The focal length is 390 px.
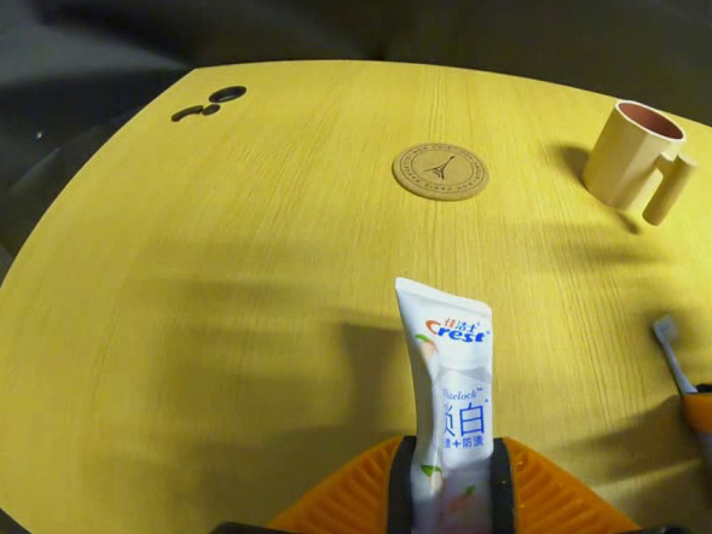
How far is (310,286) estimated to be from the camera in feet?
0.868

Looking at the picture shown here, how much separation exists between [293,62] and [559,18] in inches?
16.07

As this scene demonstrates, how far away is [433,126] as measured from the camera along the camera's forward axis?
15.84 inches

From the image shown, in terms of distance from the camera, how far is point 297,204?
0.320m

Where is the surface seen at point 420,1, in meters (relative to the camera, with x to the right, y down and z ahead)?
(0.055, -0.414, 0.412)

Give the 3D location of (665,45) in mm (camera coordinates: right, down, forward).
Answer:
(423, -397, 347)

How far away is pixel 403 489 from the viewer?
9.5cm

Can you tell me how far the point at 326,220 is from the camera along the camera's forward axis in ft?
1.006

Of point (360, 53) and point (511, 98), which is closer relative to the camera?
point (511, 98)

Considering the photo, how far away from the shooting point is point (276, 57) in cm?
54.0

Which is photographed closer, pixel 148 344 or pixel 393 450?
pixel 393 450

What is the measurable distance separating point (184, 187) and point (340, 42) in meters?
0.363

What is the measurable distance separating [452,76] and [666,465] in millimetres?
585

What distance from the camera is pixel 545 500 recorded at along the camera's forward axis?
0.256ft

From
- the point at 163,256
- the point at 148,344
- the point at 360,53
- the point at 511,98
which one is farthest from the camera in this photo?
the point at 360,53

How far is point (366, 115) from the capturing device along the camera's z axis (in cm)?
41.7

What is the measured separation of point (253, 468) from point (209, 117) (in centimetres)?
43.3

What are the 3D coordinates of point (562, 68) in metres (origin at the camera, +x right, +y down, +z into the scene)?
(0.293, -0.359, 0.463)

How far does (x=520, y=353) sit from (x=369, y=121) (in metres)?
0.323

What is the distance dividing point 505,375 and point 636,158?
0.255 meters

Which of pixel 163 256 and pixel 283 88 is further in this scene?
pixel 283 88

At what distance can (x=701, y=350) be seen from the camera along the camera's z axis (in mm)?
205

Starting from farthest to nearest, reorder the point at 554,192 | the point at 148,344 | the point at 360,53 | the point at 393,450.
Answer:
the point at 360,53, the point at 554,192, the point at 148,344, the point at 393,450
